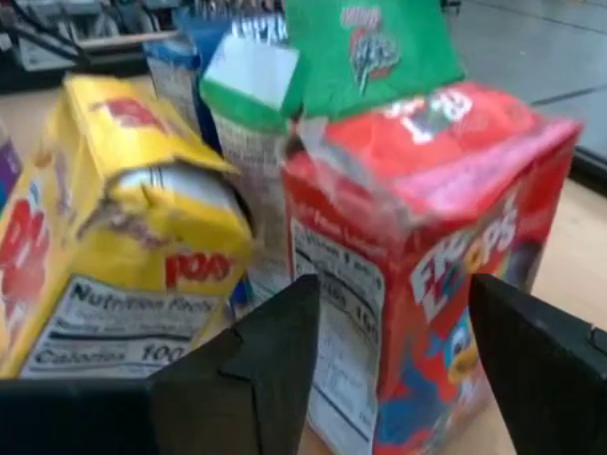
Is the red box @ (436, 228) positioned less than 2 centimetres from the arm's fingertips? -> no
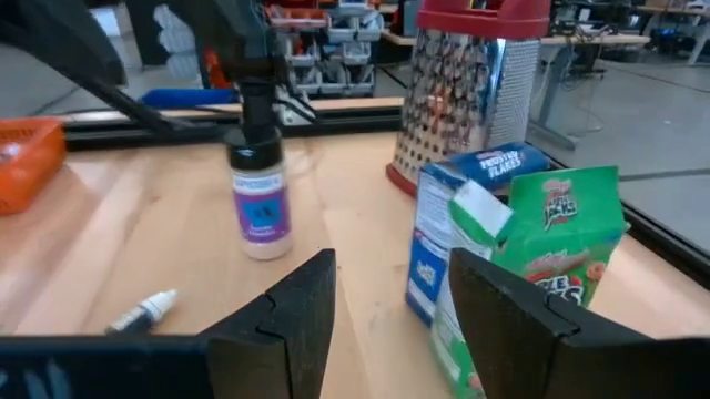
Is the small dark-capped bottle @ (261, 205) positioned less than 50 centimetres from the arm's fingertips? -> yes
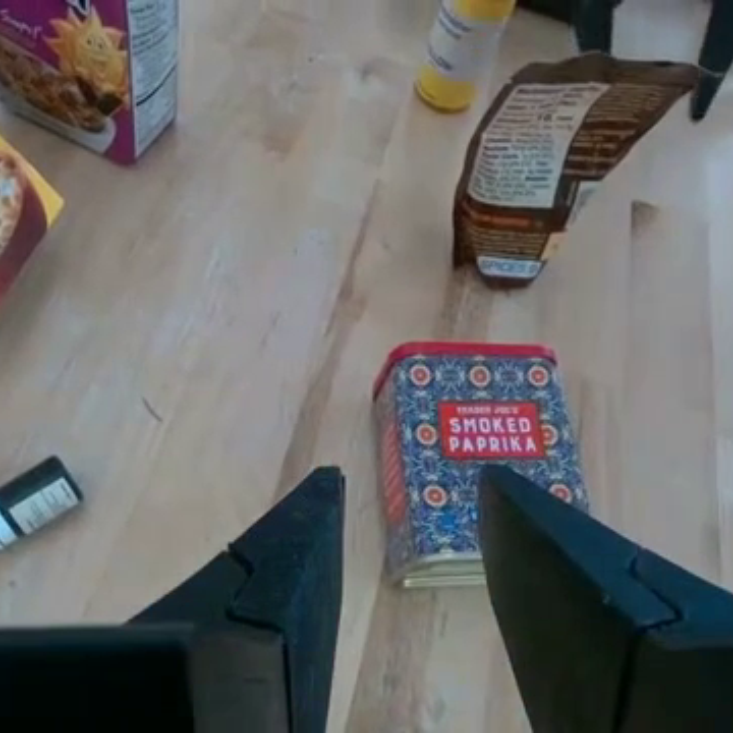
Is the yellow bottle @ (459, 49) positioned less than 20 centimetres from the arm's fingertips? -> no
